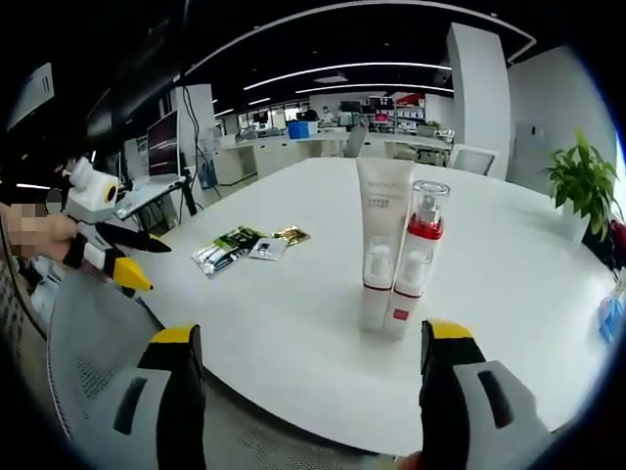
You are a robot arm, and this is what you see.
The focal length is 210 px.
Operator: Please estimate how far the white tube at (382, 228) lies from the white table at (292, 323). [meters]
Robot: about 0.162 m
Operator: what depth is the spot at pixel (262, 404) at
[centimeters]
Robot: about 15.4 cm
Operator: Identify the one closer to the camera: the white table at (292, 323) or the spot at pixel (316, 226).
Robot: the white table at (292, 323)
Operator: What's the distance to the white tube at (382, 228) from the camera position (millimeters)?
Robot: about 215 mm
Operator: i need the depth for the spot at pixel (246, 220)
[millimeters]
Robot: about 531 mm
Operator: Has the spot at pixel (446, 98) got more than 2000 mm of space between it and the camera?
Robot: yes
